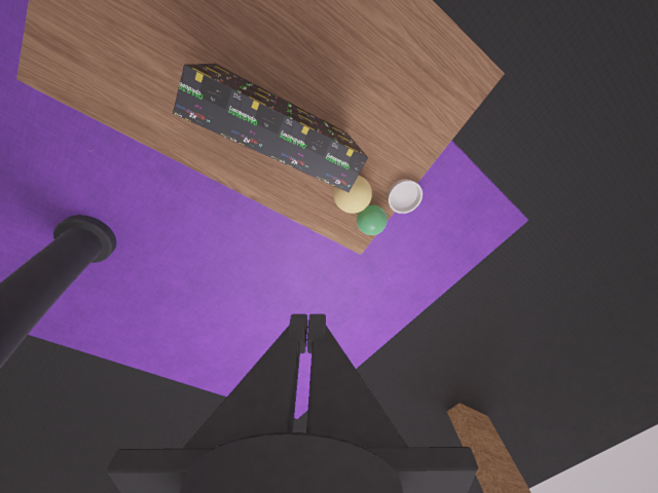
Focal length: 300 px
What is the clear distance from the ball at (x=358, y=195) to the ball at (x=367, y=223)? 0.7 cm
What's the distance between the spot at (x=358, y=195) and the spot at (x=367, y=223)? 6.4 cm
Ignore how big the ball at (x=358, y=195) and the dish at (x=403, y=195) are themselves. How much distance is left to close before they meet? 4.3 cm
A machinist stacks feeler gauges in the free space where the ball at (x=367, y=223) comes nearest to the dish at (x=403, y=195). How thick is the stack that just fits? 1.6 cm
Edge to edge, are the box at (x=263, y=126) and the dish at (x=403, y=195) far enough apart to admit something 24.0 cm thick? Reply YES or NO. NO
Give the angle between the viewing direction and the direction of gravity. 32 deg
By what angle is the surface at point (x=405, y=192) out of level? 0 deg
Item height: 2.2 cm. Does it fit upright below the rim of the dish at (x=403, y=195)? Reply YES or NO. NO
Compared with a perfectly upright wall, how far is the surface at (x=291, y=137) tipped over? 90 deg
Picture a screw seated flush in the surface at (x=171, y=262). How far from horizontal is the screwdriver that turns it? 90 deg
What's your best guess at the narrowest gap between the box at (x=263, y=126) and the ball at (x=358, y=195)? 2.6 cm
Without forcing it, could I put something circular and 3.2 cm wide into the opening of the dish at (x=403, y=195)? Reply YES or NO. YES
